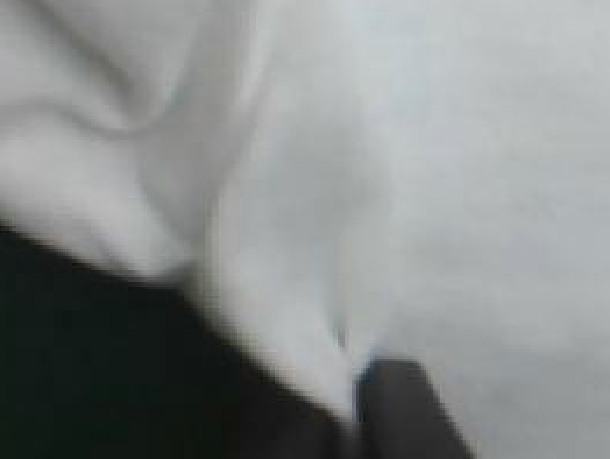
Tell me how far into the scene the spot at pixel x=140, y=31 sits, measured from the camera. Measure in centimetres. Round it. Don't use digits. eleven centimetres
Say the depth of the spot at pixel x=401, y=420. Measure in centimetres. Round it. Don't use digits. ten centimetres
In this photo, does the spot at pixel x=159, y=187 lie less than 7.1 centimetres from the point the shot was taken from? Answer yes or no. no
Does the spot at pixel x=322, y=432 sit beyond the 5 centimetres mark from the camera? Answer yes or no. yes
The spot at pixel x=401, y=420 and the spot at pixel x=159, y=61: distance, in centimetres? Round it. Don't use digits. four centimetres
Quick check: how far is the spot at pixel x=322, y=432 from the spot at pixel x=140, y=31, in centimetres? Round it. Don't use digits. four centimetres
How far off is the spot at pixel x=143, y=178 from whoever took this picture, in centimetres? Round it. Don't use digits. twelve centimetres
